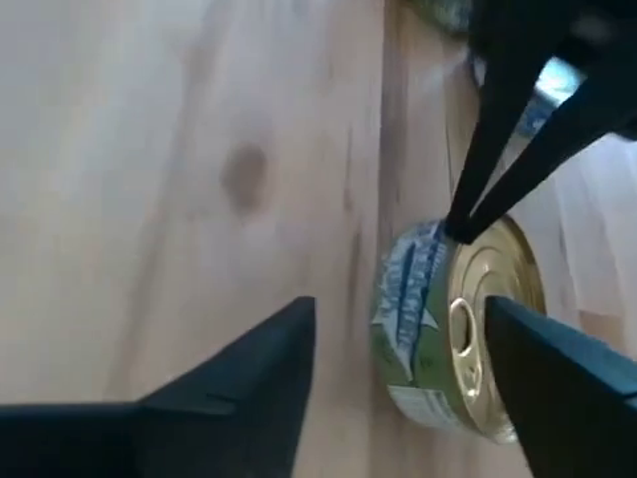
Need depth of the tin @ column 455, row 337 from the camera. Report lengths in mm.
132 millimetres

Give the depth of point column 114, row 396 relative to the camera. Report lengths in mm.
144 millimetres

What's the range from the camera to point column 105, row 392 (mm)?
143 millimetres

